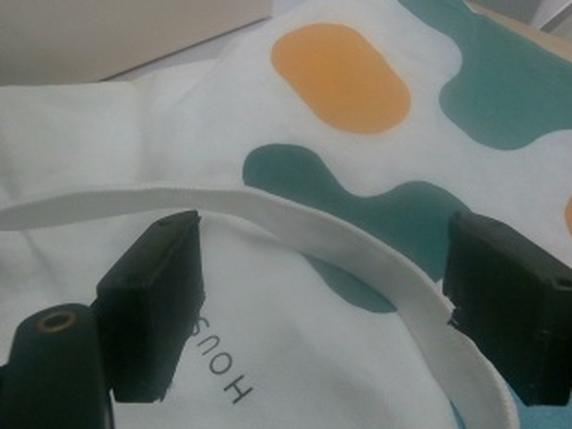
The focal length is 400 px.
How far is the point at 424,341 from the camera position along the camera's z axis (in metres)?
0.160

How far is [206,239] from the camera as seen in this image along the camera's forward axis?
195 mm

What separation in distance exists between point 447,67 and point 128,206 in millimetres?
212

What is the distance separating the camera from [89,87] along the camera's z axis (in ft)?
0.903

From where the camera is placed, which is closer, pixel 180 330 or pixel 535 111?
pixel 180 330

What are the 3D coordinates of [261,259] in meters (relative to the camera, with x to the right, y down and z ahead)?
(-0.011, 0.021, 0.188)

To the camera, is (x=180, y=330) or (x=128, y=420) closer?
(x=180, y=330)

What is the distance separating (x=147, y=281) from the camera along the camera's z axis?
0.224ft

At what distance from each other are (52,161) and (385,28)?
0.759 ft

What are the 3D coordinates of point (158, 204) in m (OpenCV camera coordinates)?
(-0.063, -0.005, 0.198)

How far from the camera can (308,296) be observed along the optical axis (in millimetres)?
176

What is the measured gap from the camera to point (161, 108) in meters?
0.245

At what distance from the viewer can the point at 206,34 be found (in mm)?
344

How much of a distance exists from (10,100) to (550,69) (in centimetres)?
34.2

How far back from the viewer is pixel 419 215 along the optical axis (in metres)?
0.207

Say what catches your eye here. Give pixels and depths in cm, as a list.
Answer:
- white tote bag (286, 363): 16.2 cm

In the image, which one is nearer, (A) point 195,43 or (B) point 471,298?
(B) point 471,298

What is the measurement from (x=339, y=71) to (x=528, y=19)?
65.47 inches
